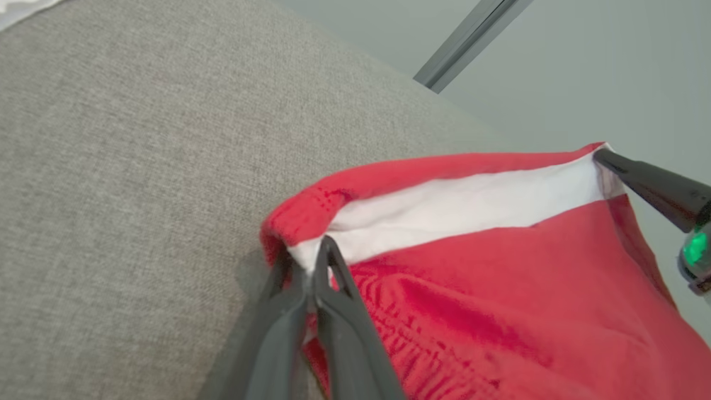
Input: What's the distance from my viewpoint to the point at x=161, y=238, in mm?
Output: 100 millimetres
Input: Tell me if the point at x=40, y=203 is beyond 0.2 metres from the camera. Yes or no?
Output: no
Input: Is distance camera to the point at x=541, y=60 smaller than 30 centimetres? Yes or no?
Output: no
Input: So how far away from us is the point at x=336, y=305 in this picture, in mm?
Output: 76 millimetres
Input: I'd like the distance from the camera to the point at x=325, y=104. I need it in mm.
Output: 195 millimetres
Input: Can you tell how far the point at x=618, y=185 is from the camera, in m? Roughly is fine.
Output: 0.30 metres
